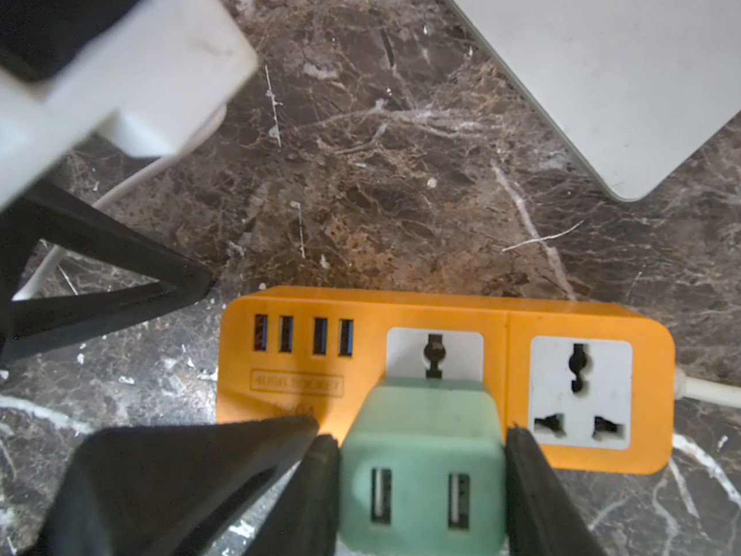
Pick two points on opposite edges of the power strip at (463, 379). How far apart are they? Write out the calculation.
Physical size ≈ 15.8 cm
Edge pixels: (219, 366), (673, 391)
Apparent size = √((673 − 219)² + (391 − 366)²) = 455 px
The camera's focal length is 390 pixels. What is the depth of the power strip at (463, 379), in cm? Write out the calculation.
Depth = focal length × physical size ÷ apparent size = 390 × 15.8 ÷ 455 = 13.5 cm
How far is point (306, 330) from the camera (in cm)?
13.9
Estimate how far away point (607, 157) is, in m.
0.152
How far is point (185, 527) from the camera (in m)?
0.072
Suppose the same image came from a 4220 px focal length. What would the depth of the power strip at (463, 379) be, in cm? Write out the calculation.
Depth = focal length × physical size ÷ apparent size = 4220 × 15.8 ÷ 455 = 146.5 cm
